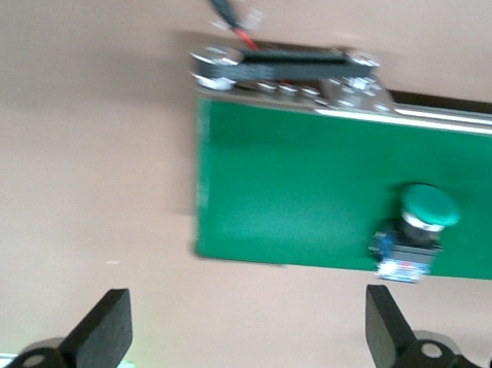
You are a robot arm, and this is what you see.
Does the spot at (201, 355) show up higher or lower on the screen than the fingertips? Lower.
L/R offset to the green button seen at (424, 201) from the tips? Right: 5 in.
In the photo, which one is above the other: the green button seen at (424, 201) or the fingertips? The green button seen at (424, 201).
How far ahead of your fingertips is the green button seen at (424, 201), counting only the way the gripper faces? Roughly 5 in.
